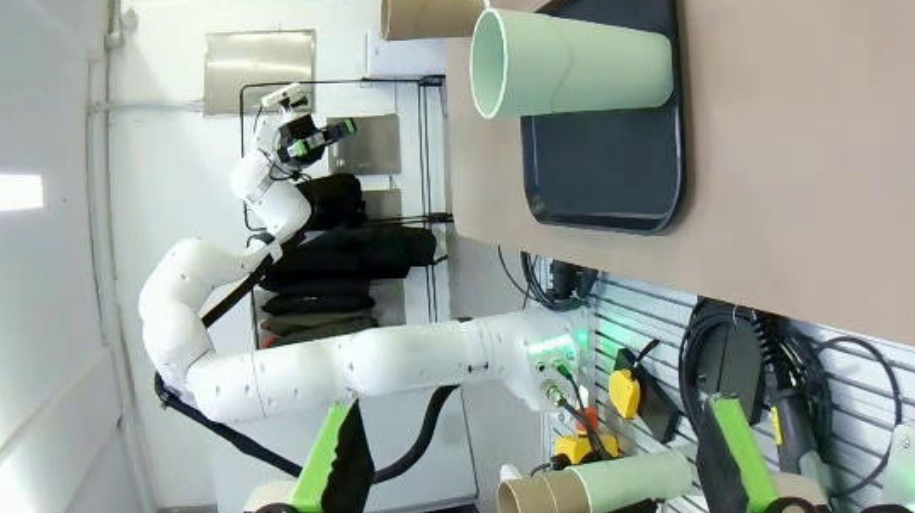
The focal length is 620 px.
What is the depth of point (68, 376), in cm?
274.5
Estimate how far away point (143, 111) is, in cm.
353.8
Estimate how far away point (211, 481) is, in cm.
386.7
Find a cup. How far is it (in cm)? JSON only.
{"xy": [536, 63], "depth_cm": 44.1}
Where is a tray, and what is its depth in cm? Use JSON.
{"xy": [601, 170], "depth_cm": 63.7}
